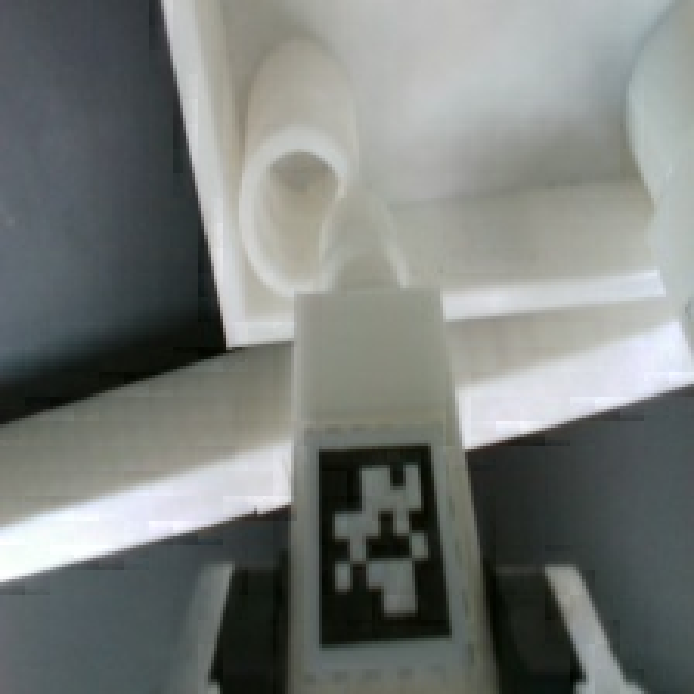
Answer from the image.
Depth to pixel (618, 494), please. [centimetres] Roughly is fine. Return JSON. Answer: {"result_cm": 25}
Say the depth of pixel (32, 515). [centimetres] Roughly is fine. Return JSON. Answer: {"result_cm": 18}
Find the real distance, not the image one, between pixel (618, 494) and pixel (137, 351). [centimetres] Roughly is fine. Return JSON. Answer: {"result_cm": 23}
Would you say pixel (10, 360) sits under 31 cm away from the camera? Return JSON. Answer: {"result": true}
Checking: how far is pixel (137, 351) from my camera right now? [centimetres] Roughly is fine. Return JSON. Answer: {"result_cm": 19}
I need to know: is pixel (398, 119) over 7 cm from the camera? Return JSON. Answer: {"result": true}
